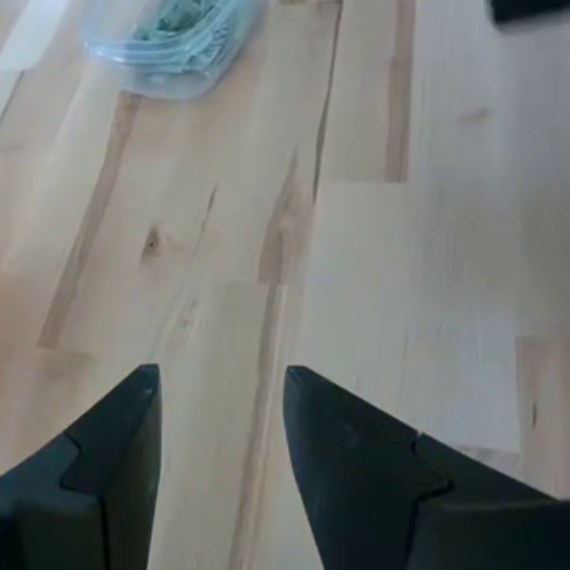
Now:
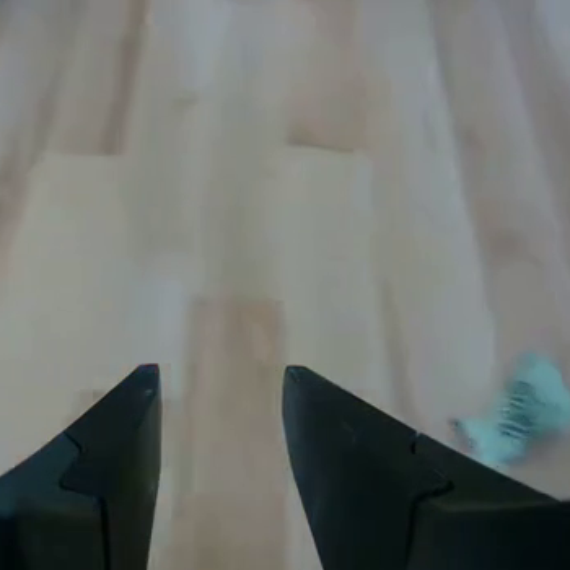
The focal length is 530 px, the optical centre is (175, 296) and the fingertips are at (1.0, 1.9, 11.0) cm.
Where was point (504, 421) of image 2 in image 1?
out of view
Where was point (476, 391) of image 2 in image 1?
out of view
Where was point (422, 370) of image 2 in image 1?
out of view
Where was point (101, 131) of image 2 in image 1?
[383, 156]
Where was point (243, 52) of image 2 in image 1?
[539, 59]
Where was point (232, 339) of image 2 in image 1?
out of view
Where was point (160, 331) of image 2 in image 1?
[485, 371]
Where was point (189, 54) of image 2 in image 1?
[472, 67]
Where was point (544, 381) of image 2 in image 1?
out of view
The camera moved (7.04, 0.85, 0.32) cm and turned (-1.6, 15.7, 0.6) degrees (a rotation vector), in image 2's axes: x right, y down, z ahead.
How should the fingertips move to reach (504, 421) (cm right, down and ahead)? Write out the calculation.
In image 1: out of view, so can't triangulate
Depth by eye ≈ 20.9 cm
Right of the camera = (x - centre x) * depth / focal length = (504 - 175) * 20.9 / 530 = 13.0 cm
Down from the camera = (y - centre y) * depth / focal length = (421 - 296) * 20.9 / 530 = 4.9 cm
From the fingertips = (right, down, depth) - fingertips = (13.0, 4.9, 20.9) - (1.0, 1.9, 11.0) = (12.0, 3.0, 9.9) cm
Between the fingers? no
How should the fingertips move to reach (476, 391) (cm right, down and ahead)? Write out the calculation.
In image 1: out of view, so can't triangulate
Depth by eye ≈ 21.7 cm
Right of the camera = (x - centre x) * depth / focal length = (476 - 175) * 21.7 / 530 = 12.3 cm
Down from the camera = (y - centre y) * depth / focal length = (391 - 296) * 21.7 / 530 = 3.9 cm
From the fingertips = (right, down, depth) - fingertips = (12.3, 3.9, 21.7) - (1.0, 1.9, 11.0) = (11.3, 2.0, 10.7) cm
Between the fingers? no
